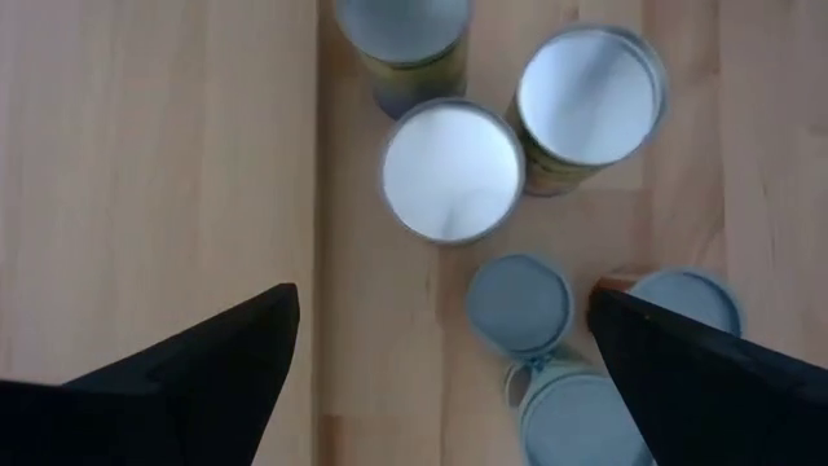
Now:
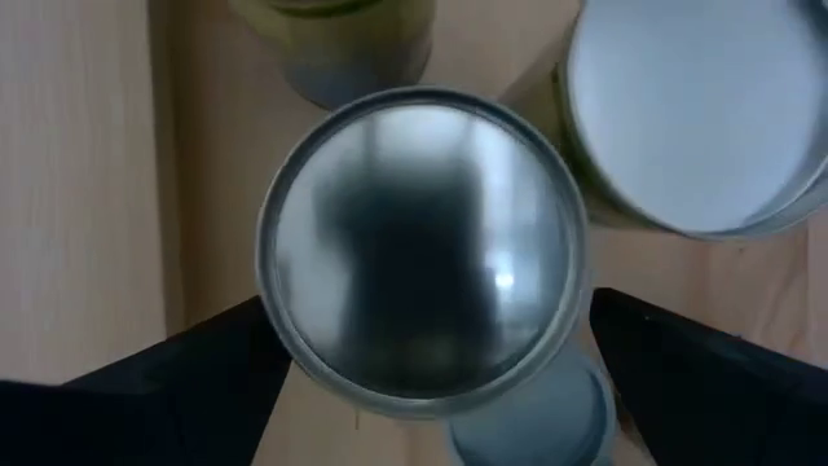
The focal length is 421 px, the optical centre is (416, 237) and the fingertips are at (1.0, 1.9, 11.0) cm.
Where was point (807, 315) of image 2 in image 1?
[726, 247]
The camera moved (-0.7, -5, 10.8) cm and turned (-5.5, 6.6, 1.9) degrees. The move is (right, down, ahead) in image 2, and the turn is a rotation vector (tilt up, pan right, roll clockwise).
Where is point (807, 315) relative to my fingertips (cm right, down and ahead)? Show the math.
Same point in image 1: (726, 247)
Lens distortion: small
With the camera's turn undone = (726, 247) rotated by (5.5, -6.6, -1.9) degrees = (657, 198)
Parallax in x = 657 - 807 = -150 px
Pixels from centre = 657 - 416 = 241 px
Depth = (focal length * move right - pixels from centre * move ahead) / parallax = (421 * (-0.7) - 241 * 10.8) / (-150) = (-294.7 - 2602.8) / (-150) = -2897.5 / (-150) = 19.3 cm
Right of the camera: about 18.2 cm
Down from the camera: about 3.6 cm
Offset = (right, down, depth) - fingertips = (18.2, 3.6, 19.3) - (1.0, 1.9, 11.0) = (17.2, 1.7, 8.3) cm
If I closed now, would that point be between the fingertips? no
